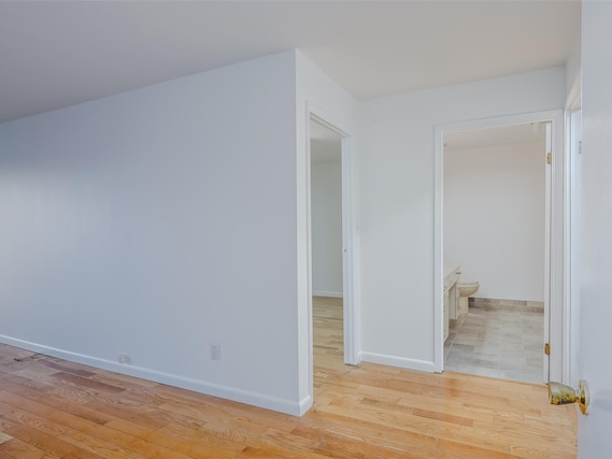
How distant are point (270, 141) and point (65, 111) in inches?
95.3

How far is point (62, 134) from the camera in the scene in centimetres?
362

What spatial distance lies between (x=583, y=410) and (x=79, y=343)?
4.03m

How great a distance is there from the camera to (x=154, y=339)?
10.2ft

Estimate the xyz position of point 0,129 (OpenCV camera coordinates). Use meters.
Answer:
(-3.47, -1.14, 4.12)

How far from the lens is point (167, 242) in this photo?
3.04 m

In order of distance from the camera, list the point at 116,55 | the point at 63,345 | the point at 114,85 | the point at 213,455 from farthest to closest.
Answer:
the point at 63,345 → the point at 114,85 → the point at 116,55 → the point at 213,455

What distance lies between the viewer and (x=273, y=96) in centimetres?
254

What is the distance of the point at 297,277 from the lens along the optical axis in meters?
2.51

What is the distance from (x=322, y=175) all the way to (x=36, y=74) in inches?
185

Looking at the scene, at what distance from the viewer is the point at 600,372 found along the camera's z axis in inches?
26.7

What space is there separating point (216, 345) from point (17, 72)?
8.38ft

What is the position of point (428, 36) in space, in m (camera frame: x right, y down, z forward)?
(0.76, -1.20, 2.28)

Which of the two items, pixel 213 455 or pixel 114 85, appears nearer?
pixel 213 455

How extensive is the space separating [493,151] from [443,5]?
4.12 metres

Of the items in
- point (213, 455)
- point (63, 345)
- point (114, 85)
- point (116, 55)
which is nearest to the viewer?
point (213, 455)

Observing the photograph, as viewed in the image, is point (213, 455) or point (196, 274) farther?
point (196, 274)

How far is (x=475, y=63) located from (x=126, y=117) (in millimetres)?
2882

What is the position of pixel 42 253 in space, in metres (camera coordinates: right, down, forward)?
(-2.74, 0.25, 3.78)

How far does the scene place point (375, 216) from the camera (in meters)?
3.47

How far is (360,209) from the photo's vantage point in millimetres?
3529

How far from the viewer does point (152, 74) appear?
2.84m
